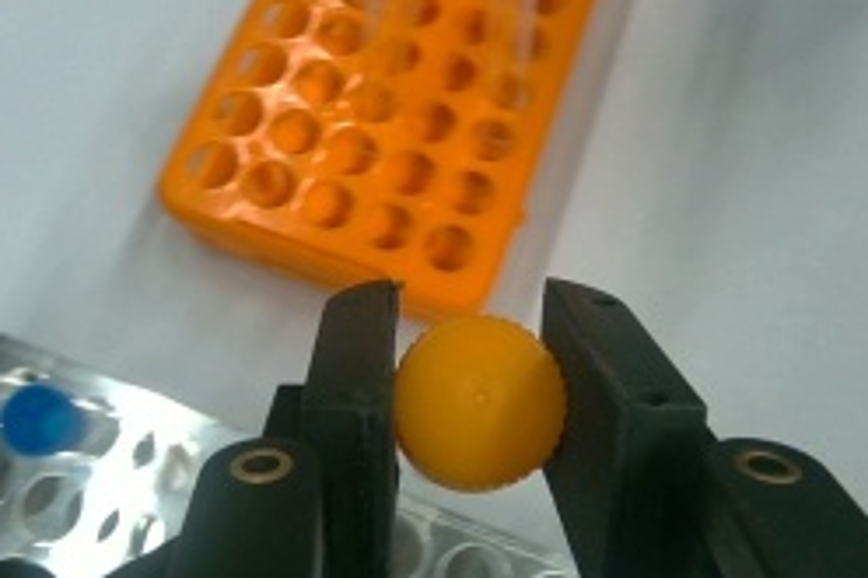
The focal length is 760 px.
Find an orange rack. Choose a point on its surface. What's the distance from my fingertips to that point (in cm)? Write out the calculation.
Where the fingertips would meet: pixel (464, 345), depth ≈ 11.4 cm
Orange rack: pixel (351, 173), depth ≈ 27.6 cm
Forward = object depth − fingertip depth = 27.6 − 11.4 = 16.2 cm
Right of the fingertips ≈ -2.7 cm
Down from the fingertips ≈ -5.1 cm
Distance = √(forward² + right² + down²) = √(16.2² + (-2.7)² + (-5.1)²) = 17.2 cm
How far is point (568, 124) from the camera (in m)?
0.332
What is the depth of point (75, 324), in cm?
30.3
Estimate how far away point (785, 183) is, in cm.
32.4
